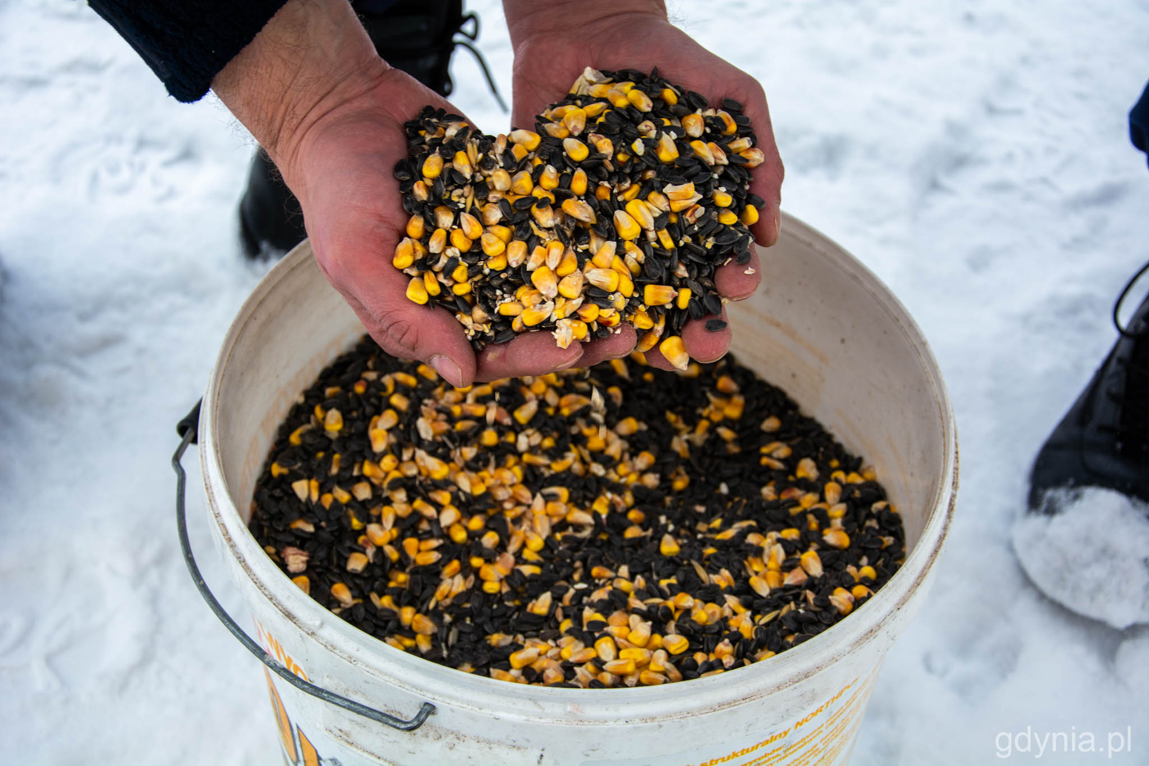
Operator: Please tell me the depth of the pile of seeds in bucket at pixel 572,518 as seen from the camera. Round it. Don't use digits.
Robot: fifty-eight centimetres
Operator: Next, the distance between the bucket rim at pixel 584,701 and the metal bucket handle at pixel 231,625. Round it. Don't use digits.
Robot: thirteen centimetres
Operator: which is nearer, the bucket rim or the spot at pixel 713,81
Robot: the bucket rim
Operator: depth check: the metal bucket handle vs the spot at pixel 98,615, which is farther
Robot: the spot at pixel 98,615
Operator: How far away does the spot at pixel 327,639 sit from the point where this was shot? Round it. Don't use digits.
Robot: forty-four centimetres
Operator: What's the distance from my viewpoint to the spot at pixel 433,348? Round it. Don't use digits.
Robot: forty-nine centimetres
